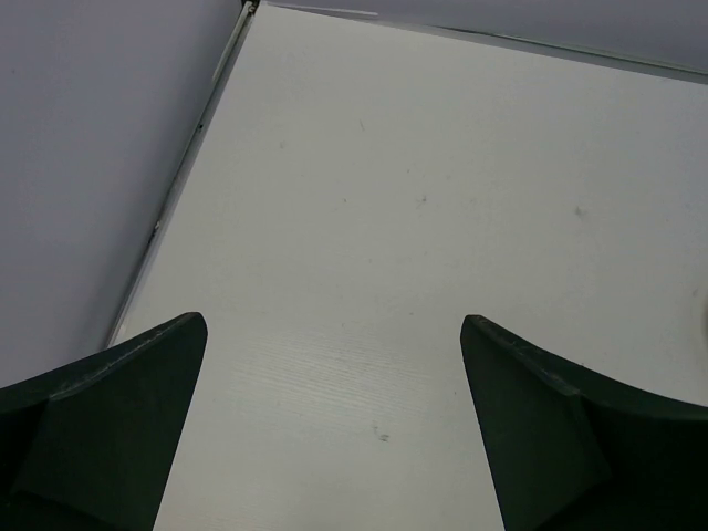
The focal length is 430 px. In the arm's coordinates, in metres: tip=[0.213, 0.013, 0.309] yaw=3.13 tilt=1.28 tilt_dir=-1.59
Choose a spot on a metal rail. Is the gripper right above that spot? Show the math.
Metal rail: pixel (178, 188)
Spot straight below the gripper: (334, 407)
Error right in the picture: about -0.193 m
Error up in the picture: about 0.250 m
Picture right, in the arm's axes = (cos(yaw), sin(yaw)) = (cos(3.13), sin(3.13)) = (-1.000, 0.012)
Picture up, in the arm's axes = (-sin(yaw), cos(yaw)) = (-0.012, -1.000)
Move = error right * picture right + error up * picture up = -0.193 * (-1.000, 0.012) + 0.250 * (-0.012, -1.000) = (0.190, -0.252) m
New position = tip + move = (0.213, 0.013) + (0.190, -0.252) = (0.403, -0.239) m
Distance to move = sqrt(0.190^2 + (-0.252)^2) = 0.316 m
Lined up (within 0.02 m)? 0.316 >= 0.02, so no
